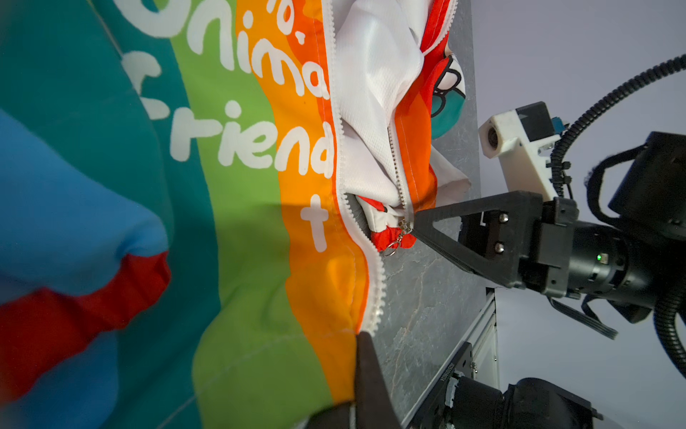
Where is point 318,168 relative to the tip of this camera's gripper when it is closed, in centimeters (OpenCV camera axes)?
(-1.7, -7.6, 5.3)

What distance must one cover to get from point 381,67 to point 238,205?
0.480 ft

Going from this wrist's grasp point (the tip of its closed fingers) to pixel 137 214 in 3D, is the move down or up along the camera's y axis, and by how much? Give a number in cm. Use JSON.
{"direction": "up", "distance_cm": 5.0}

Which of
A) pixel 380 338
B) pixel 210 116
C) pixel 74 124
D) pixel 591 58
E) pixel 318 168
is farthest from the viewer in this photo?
pixel 591 58

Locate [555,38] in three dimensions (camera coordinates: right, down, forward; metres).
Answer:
(0.405, -0.316, 0.466)

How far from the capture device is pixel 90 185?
2.70 inches

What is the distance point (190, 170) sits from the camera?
9.7 centimetres

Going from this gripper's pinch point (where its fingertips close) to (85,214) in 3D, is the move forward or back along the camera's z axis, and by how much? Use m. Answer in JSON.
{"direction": "back", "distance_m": 0.028}

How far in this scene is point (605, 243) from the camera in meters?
0.178

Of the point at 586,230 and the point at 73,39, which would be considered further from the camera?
the point at 586,230

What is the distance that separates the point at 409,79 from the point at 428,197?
0.094 m

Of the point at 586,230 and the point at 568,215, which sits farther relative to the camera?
the point at 586,230

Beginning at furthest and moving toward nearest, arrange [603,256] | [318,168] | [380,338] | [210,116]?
[380,338] → [603,256] → [318,168] → [210,116]

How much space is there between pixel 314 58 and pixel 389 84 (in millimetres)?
69

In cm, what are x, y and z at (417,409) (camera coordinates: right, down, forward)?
(8.3, 21.7, 28.2)

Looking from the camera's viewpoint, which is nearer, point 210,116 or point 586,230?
point 210,116

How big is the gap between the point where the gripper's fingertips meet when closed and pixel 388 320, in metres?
0.165

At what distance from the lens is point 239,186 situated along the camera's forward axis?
0.112 metres

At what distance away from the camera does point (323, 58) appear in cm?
15.3

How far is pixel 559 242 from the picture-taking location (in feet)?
0.524

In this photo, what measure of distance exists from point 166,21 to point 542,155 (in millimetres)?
248

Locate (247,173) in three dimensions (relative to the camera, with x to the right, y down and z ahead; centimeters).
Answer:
(-4.8, -1.7, 11.5)

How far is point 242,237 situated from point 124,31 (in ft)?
0.261

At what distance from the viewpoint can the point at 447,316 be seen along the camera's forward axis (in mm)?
356

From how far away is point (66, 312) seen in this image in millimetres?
66

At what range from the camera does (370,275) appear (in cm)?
12.2

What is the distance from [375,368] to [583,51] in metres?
0.653
